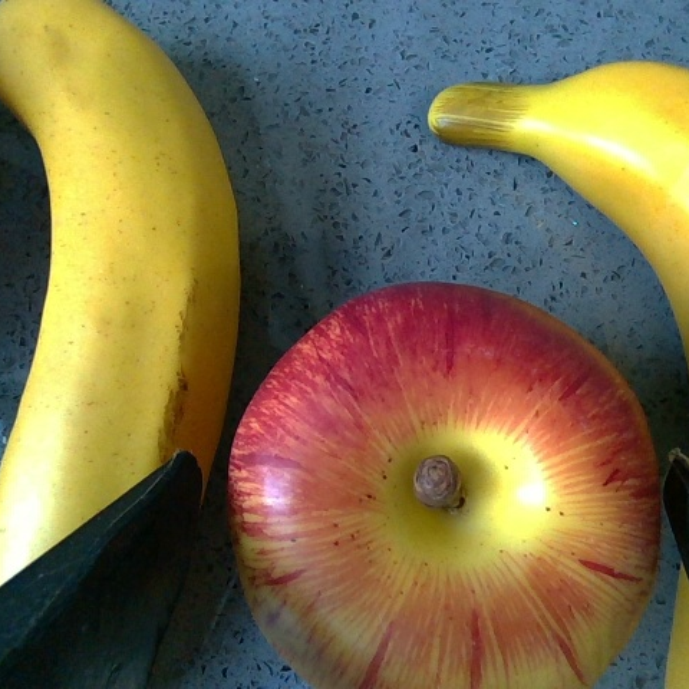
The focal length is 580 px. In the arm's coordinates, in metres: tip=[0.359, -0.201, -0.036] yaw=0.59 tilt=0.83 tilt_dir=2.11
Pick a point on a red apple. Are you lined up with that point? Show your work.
Red apple: pixel (445, 483)
Where the gripper would land, going straight down: (424, 472)
Offset right in the image: about -0.001 m
Offset up in the image: about -0.003 m
Image right, in the arm's axes = (cos(yaw), sin(yaw)) = (cos(0.59), sin(0.59)) = (0.831, 0.556)
Image up, in the arm's axes = (-sin(yaw), cos(yaw)) = (-0.556, 0.831)
Move = offset right * image right + offset up * image up = -0.001 * (0.831, 0.556) + (-0.003) * (-0.556, 0.831) = (0.001, -0.003) m
New position = tip + move = (0.359, -0.201) + (0.001, -0.003) = (0.360, -0.204) m
Length of the move = sqrt(0.001^2 + (-0.003)^2) = 0.003 m
Lined up (within 0.02 m)? 0.003 < 0.02, so yes
